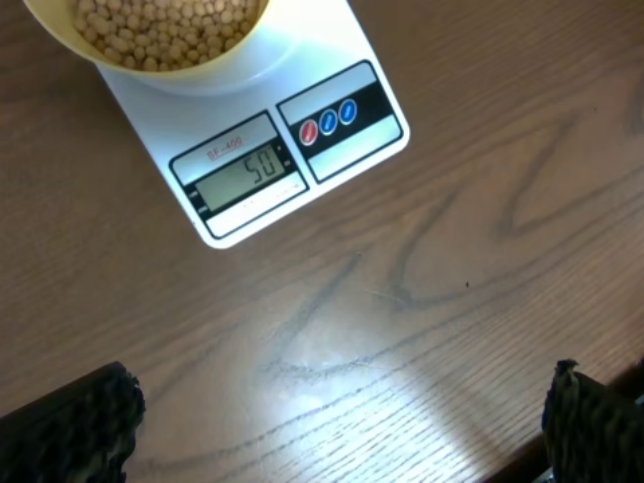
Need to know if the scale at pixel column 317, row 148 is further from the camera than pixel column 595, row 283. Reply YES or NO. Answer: NO
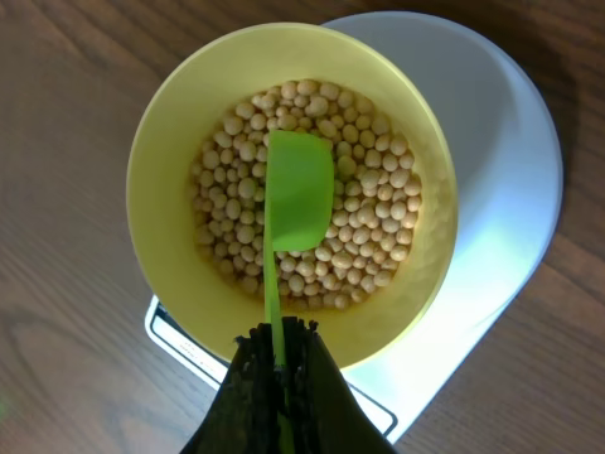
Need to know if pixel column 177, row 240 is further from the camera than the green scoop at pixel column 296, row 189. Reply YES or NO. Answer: YES
